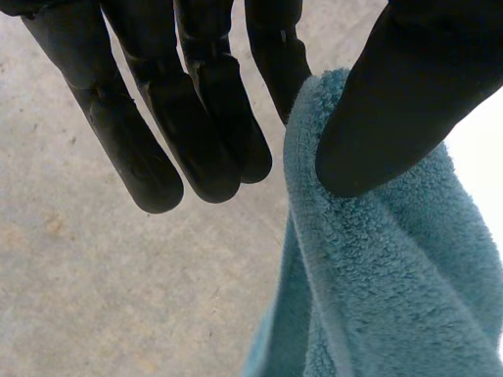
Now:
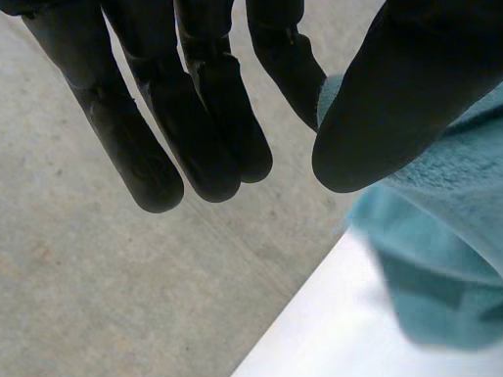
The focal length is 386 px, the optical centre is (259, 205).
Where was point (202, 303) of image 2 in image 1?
[226, 285]
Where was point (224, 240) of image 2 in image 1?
[251, 217]
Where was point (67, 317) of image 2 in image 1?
[81, 297]
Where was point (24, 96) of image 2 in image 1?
[36, 58]
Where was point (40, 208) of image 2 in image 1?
[53, 178]
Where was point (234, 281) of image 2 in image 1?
[262, 262]
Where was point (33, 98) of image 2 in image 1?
[45, 60]
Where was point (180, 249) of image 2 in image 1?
[203, 225]
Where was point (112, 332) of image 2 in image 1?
[129, 314]
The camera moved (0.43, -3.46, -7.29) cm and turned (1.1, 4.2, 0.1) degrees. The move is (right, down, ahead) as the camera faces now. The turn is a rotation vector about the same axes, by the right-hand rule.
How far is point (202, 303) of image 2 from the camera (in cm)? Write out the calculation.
Same point in image 1: (226, 285)
Lens distortion: small
Without the rotation = (226, 285) rotated by (-1.1, -4.2, -0.1) degrees = (197, 294)
Shift in y = 294 - 303 = -9 px, too small to triangulate
Estimated depth: about 73.7 cm
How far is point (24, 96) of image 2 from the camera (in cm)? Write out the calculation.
Same point in image 1: (36, 58)
Lens distortion: small
Without the rotation = (36, 58) rotated by (-1.1, -4.2, -0.1) degrees = (-2, 60)
Shift in y = 60 - 96 = -36 px
Pixels from centre = 60 - 205 = -145 px
Depth = (focal length * move down - pixels from centre * move ahead) / shift = (386 * (-3.46) - (-145) * (-7.29)) / (-36) = (-1335.56 - 1057.05) / (-36) = -2392.61 / (-36) = 66.5 cm
